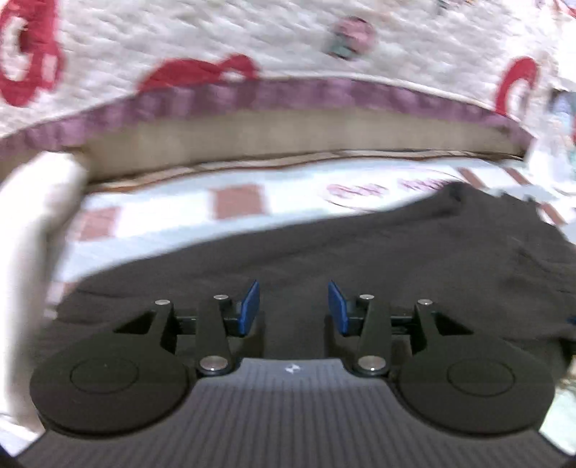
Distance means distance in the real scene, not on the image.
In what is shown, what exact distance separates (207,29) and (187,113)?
0.130 m

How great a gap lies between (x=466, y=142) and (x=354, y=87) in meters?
0.354

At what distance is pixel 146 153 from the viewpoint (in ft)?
1.243

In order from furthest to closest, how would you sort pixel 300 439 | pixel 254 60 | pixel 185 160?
pixel 185 160, pixel 254 60, pixel 300 439

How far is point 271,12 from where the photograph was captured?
0.282 meters

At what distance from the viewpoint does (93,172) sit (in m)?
0.336

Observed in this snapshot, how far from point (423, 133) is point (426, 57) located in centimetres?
16.8

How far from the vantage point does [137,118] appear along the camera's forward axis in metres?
0.338

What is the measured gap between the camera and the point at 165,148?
0.384 meters

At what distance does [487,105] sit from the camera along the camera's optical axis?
43.0 cm

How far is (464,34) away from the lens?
0.334m

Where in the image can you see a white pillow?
[32,252]

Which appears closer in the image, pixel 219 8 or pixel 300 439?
pixel 300 439

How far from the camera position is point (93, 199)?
29.4 cm

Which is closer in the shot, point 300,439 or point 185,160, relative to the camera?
point 300,439

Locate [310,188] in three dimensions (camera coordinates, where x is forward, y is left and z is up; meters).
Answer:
(0.370, -0.026, 0.043)

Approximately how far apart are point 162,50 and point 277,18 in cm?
16.0

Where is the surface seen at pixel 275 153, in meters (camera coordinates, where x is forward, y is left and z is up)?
(0.440, 0.026, 0.111)
